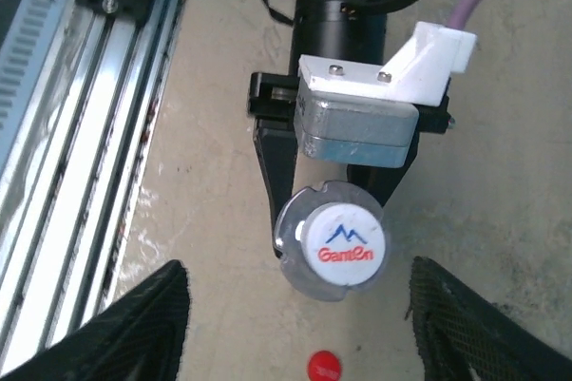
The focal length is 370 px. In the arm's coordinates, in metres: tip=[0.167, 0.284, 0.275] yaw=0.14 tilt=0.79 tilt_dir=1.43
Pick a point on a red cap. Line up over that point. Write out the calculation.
Red cap: pixel (323, 366)
Where the gripper would land: (224, 261)
Error right in the image ≈ 0.091 m
Error up in the image ≈ -0.093 m
Image right, in the arm's axes = (cos(yaw), sin(yaw)) = (cos(0.14), sin(0.14)) = (0.990, 0.140)
Image up, in the arm's axes = (-sin(yaw), cos(yaw)) = (-0.140, 0.990)
Move = error right * image right + error up * image up = 0.091 * (0.990, 0.140) + (-0.093) * (-0.140, 0.990) = (0.103, -0.079) m
Goal = tip + move = (0.167, 0.284) + (0.103, -0.079) = (0.270, 0.205) m
Distance to move = sqrt(0.103^2 + (-0.079)^2) = 0.130 m
Lined up before the move (within 0.02 m)? 0.130 >= 0.02, so no
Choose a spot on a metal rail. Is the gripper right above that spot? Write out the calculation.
Metal rail: pixel (75, 115)
Where the gripper would land: (224, 261)
Error right in the image ≈ -0.148 m
Error up in the image ≈ 0.135 m
Image right, in the arm's axes = (cos(yaw), sin(yaw)) = (cos(0.14), sin(0.14)) = (0.990, 0.140)
Image up, in the arm's axes = (-sin(yaw), cos(yaw)) = (-0.140, 0.990)
Move = error right * image right + error up * image up = -0.148 * (0.990, 0.140) + 0.135 * (-0.140, 0.990) = (-0.165, 0.113) m
Goal = tip + move = (0.167, 0.284) + (-0.165, 0.113) = (0.002, 0.397) m
Distance to move = sqrt((-0.165)^2 + 0.113^2) = 0.200 m
Lined up (within 0.02 m)? 0.200 >= 0.02, so no
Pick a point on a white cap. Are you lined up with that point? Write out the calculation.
White cap: pixel (342, 244)
Where the gripper would land: (224, 261)
Error right in the image ≈ 0.028 m
Error up in the image ≈ 0.009 m
Image right, in the arm's axes = (cos(yaw), sin(yaw)) = (cos(0.14), sin(0.14)) = (0.990, 0.140)
Image up, in the arm's axes = (-sin(yaw), cos(yaw)) = (-0.140, 0.990)
Move = error right * image right + error up * image up = 0.028 * (0.990, 0.140) + 0.009 * (-0.140, 0.990) = (0.026, 0.013) m
Goal = tip + move = (0.167, 0.284) + (0.026, 0.013) = (0.193, 0.297) m
Distance to move = sqrt(0.026^2 + 0.013^2) = 0.029 m
Lined up (within 0.02 m)? 0.029 >= 0.02, so no
